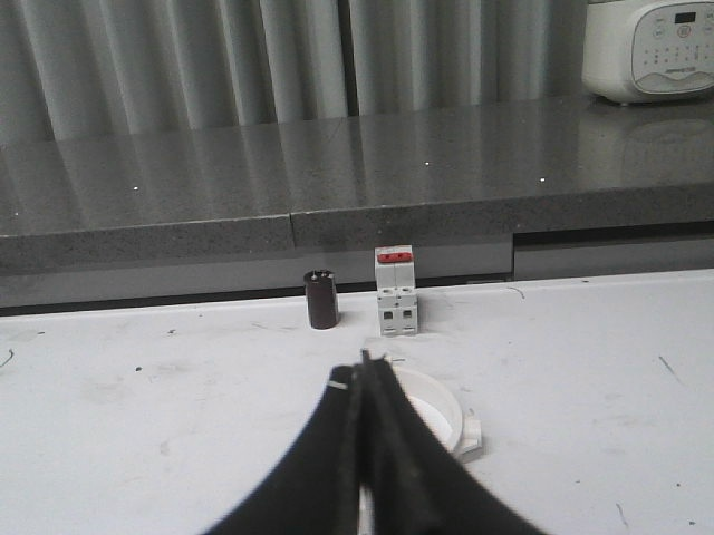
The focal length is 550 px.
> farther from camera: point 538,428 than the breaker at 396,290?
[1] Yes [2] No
[2]
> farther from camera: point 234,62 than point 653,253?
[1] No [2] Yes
[2]
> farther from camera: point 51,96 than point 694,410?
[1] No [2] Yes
[2]
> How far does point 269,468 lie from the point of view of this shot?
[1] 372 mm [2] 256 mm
[1]
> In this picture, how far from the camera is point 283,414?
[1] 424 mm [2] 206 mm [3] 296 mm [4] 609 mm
[1]
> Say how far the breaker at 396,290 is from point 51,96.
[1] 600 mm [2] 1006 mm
[2]
